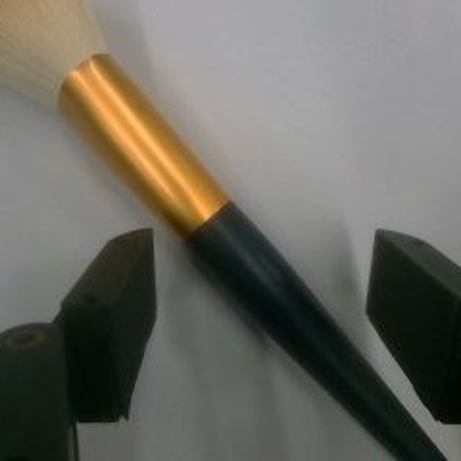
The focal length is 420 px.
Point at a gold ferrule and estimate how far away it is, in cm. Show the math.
Pixel: (110, 112)
Opposite edges: (74, 71), (204, 220)
Size in the image = √((204 - 74)² + (220 - 71)²) = 198 px
Actual size ≈ 4.5 cm
Distance = focal length × actual size / size in the image = 420 × 4.5 / 198 = 9.5 cm
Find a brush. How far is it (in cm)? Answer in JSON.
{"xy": [31, 41], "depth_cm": 9.3}
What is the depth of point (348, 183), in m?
0.12
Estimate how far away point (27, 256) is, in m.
0.11
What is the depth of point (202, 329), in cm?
11.6
